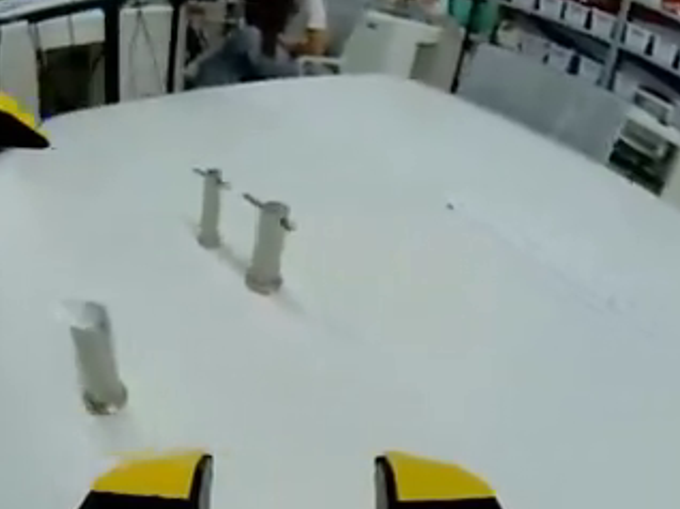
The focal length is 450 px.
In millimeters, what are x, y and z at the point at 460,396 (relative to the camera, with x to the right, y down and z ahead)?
(79, 89, 273)

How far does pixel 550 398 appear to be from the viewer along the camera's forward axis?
284 mm

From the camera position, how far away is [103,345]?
7.47 inches

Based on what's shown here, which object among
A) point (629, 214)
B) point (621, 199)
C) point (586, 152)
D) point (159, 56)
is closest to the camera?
point (629, 214)

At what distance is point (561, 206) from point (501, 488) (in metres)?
0.47

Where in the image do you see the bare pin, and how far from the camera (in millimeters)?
(93, 358), 188 millimeters

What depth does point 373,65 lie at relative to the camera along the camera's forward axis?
10.900 ft

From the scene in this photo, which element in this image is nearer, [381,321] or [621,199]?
[381,321]

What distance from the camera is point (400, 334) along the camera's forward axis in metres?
0.31

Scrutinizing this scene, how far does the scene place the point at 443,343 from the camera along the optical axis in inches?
12.30

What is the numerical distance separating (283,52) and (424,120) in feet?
4.79

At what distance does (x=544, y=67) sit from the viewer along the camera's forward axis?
960 mm

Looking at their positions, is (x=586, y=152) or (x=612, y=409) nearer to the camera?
(x=612, y=409)

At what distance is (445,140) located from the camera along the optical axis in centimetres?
71.5

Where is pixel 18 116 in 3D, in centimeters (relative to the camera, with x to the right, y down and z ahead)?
(-18.4, -8.3, 20.7)

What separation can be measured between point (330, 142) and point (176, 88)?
5.456 ft

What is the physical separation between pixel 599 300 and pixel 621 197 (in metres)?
0.42

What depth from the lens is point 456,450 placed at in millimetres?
238
